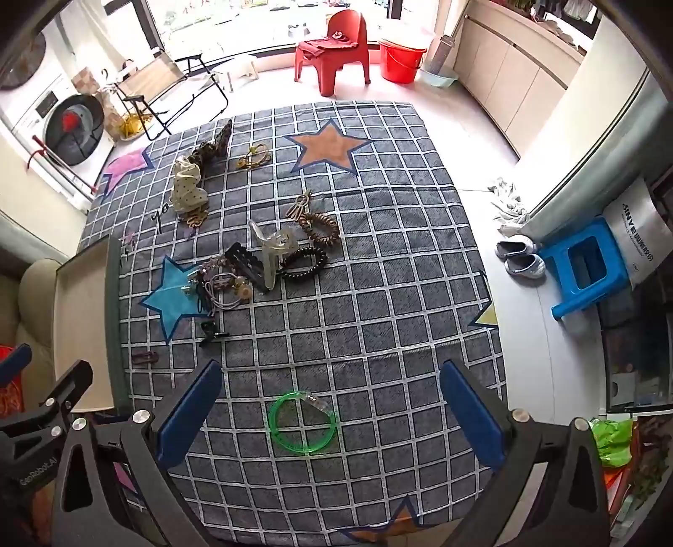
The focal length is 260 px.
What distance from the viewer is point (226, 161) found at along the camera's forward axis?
39.8cm

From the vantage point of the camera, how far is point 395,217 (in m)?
0.35

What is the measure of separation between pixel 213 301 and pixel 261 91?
1697 millimetres

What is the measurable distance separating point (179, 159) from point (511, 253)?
1.18 meters

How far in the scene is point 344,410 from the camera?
278 millimetres

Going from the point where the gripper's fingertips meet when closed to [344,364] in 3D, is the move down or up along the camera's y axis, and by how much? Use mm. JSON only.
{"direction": "down", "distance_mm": 54}

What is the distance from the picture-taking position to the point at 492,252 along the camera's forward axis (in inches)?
37.53

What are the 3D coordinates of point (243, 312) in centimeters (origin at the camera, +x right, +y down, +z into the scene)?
(-10.9, 3.2, 31.5)

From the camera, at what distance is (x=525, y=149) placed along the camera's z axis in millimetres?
976

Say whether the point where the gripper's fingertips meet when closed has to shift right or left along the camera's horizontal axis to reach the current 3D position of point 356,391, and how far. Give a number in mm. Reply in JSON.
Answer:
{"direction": "right", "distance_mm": 31}

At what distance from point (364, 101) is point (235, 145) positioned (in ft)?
0.93

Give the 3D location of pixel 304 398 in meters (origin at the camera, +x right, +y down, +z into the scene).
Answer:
(-0.029, 0.130, 0.282)

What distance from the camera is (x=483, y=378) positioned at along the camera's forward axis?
0.28 m

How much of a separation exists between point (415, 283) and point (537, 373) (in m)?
0.95

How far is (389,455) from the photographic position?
0.847ft

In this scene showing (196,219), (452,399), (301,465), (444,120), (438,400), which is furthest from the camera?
(444,120)

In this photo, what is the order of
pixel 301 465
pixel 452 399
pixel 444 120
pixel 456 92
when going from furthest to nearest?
pixel 456 92
pixel 444 120
pixel 301 465
pixel 452 399

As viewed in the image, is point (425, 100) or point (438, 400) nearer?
point (438, 400)

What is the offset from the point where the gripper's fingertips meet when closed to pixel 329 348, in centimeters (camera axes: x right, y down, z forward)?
(-0.1, 3.6, 17.1)

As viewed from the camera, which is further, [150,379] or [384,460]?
[150,379]

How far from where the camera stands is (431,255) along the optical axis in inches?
13.19

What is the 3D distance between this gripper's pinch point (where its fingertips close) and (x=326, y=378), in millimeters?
175

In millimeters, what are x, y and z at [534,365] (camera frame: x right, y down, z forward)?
(848, 324, 785)

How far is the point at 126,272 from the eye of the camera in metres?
0.34

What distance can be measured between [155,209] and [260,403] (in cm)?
37.5

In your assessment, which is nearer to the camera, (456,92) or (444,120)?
(444,120)

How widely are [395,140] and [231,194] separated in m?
0.30
